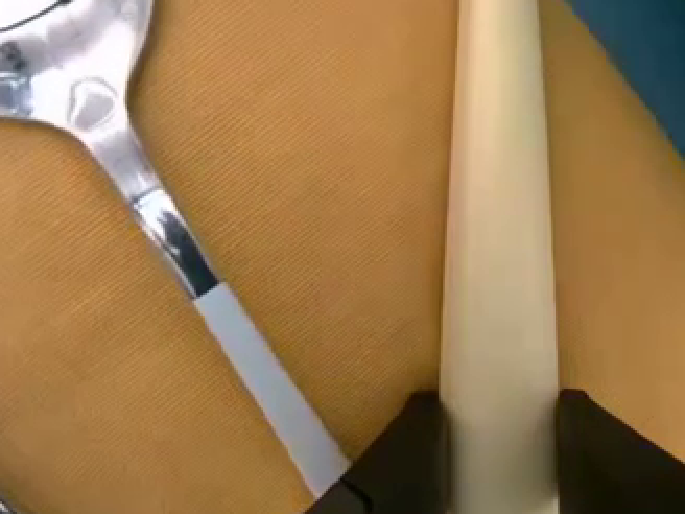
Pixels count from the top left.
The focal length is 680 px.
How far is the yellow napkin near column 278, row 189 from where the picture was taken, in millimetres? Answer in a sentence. Looking through the camera, the yellow napkin near column 278, row 189 is about 100 mm away.
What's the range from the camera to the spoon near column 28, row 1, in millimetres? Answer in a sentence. In this image, the depth of the spoon near column 28, row 1 is roughly 91 mm.
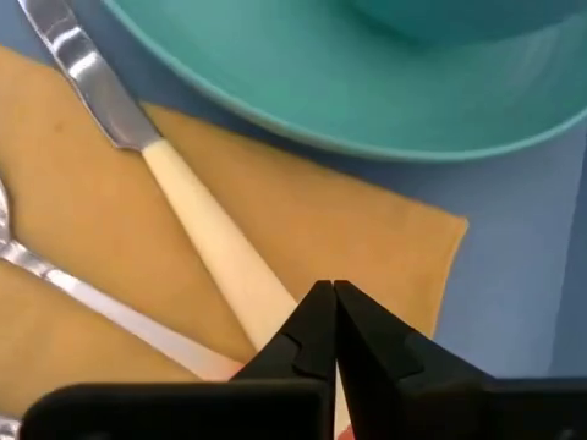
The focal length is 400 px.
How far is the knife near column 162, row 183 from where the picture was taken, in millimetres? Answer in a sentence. Looking through the camera, the knife near column 162, row 183 is about 126 mm away.
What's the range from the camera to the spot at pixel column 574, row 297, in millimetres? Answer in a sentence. In this image, the depth of the spot at pixel column 574, row 297 is roughly 156 mm.
